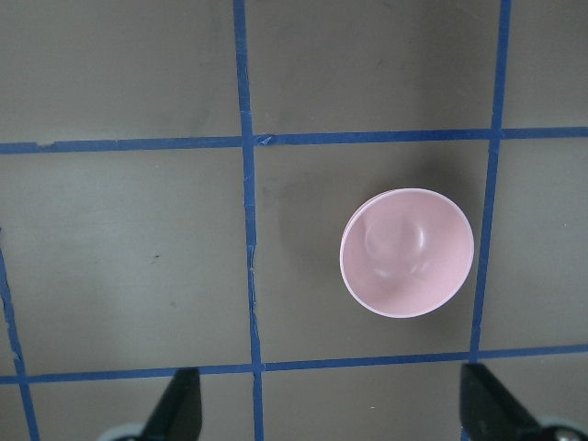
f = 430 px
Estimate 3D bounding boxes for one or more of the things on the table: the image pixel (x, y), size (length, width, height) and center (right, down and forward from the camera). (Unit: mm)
1. pink bowl: [405, 253]; [117, 107, 51]; [101, 28, 402] mm

